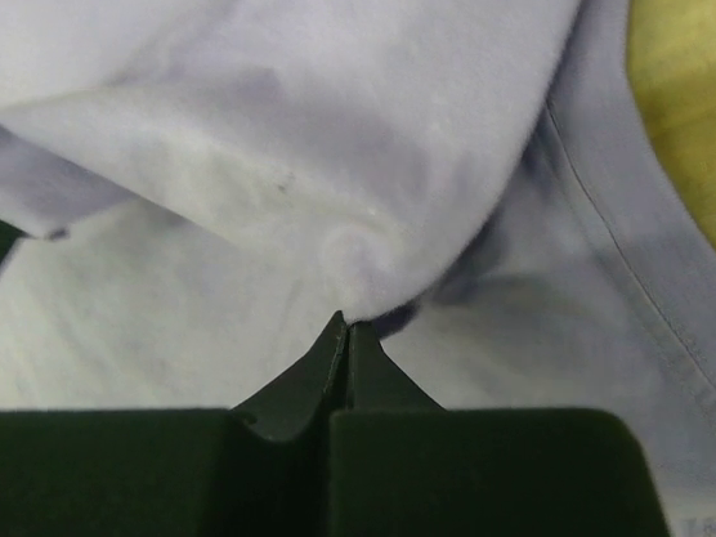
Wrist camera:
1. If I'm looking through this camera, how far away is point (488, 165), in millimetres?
132
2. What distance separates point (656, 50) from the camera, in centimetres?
11.1
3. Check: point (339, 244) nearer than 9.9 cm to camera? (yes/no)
no
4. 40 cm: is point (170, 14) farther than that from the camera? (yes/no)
no
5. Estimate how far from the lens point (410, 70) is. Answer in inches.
5.5
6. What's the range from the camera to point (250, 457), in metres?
0.043
